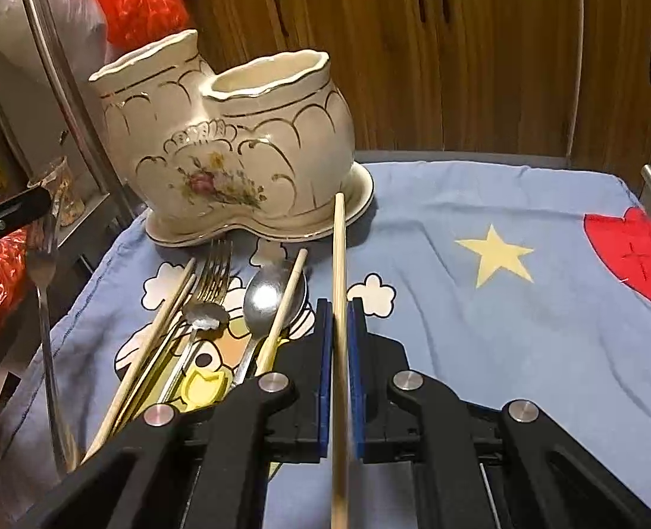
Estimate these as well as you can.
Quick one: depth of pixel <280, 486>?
About 14.6 centimeters
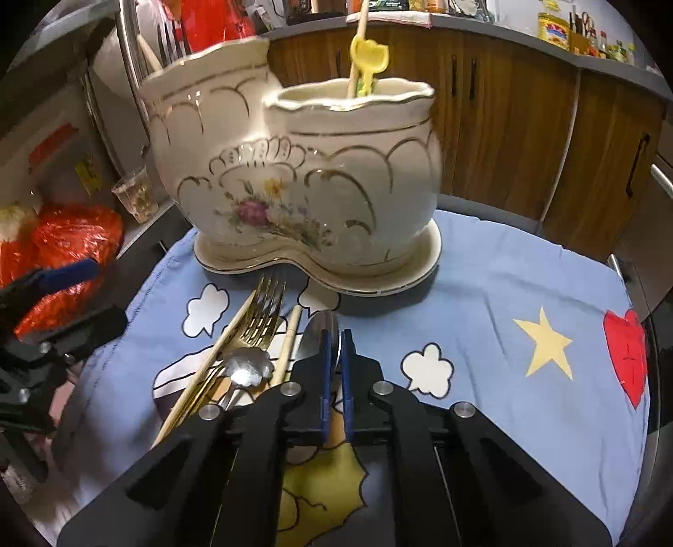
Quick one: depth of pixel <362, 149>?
About 8.8 centimeters
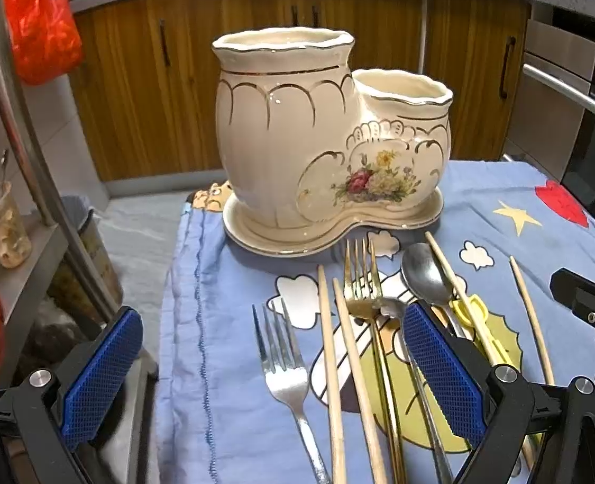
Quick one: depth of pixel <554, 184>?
About 32.1 centimeters
